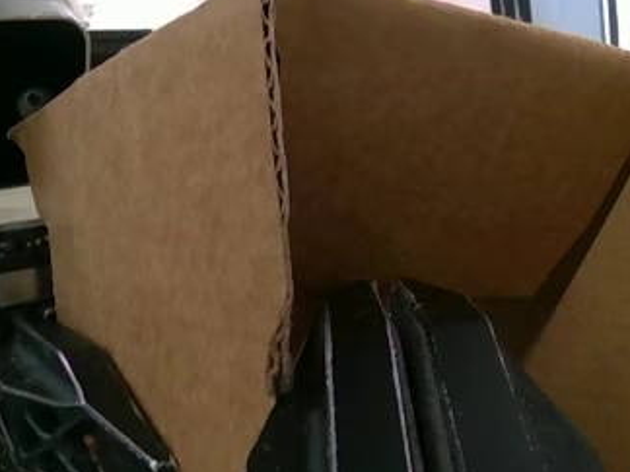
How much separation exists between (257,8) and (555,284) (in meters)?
0.063

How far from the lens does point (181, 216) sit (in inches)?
3.67

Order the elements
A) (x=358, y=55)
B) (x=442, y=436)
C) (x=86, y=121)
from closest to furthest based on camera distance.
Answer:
(x=442, y=436) < (x=358, y=55) < (x=86, y=121)

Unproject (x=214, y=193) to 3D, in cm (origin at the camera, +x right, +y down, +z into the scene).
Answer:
(-1.1, -0.5, 8.3)

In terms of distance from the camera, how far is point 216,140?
8.0cm

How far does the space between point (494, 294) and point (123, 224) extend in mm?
56

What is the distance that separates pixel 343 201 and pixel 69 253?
0.078 m

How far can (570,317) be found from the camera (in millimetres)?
111

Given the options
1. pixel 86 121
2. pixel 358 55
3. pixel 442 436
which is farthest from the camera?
pixel 86 121

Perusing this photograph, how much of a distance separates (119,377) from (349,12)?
7.2 centimetres

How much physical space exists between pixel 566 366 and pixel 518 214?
2.6 cm

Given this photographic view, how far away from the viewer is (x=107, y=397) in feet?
0.384

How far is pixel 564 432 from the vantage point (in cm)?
6.5

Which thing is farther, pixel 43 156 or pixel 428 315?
pixel 43 156

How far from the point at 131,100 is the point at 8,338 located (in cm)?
7.5

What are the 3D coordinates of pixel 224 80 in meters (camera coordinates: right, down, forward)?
(-0.009, -0.015, 0.077)

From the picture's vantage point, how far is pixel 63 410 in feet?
0.405

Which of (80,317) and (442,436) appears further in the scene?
(80,317)

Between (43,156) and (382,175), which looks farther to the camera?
(43,156)

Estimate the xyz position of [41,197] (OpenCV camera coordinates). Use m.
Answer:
(-0.059, -0.008, 0.164)

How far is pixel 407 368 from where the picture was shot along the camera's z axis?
0.073m

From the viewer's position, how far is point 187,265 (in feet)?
0.313

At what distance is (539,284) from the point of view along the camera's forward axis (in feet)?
0.361
